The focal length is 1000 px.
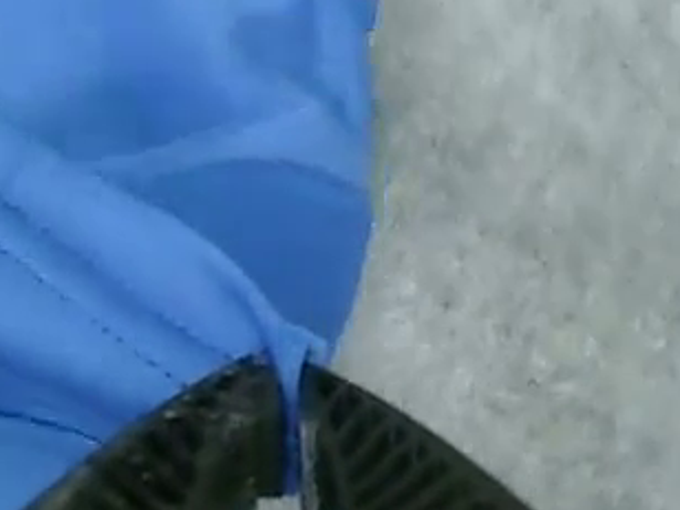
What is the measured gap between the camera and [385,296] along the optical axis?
31.4 centimetres

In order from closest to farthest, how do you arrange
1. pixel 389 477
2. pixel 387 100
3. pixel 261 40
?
pixel 389 477 → pixel 261 40 → pixel 387 100

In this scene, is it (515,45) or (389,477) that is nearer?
(389,477)

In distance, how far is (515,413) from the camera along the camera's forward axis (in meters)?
0.332

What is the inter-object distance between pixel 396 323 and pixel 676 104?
12.6cm

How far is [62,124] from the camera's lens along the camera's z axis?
0.234 meters

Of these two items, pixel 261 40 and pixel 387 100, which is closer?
pixel 261 40

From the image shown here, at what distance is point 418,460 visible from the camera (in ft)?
0.360

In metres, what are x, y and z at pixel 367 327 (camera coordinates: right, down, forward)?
(0.009, 0.023, 0.313)

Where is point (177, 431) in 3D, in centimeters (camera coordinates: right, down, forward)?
(-1.9, 2.0, 11.5)

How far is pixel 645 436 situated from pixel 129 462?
27.8 centimetres

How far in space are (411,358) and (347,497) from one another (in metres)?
0.214

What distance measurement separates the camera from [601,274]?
1.118ft

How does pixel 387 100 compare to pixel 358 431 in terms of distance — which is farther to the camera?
pixel 387 100

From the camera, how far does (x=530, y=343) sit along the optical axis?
13.09 inches

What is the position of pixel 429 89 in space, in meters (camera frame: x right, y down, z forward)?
(0.028, -0.052, 0.313)

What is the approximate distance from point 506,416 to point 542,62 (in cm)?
11.6

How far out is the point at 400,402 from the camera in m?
0.316

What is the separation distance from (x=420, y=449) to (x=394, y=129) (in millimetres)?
208

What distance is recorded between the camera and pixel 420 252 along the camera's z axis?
0.316m

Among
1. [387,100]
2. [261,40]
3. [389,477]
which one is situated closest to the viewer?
[389,477]

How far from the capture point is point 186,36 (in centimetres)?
24.3

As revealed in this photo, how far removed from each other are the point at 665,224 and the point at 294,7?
165 mm
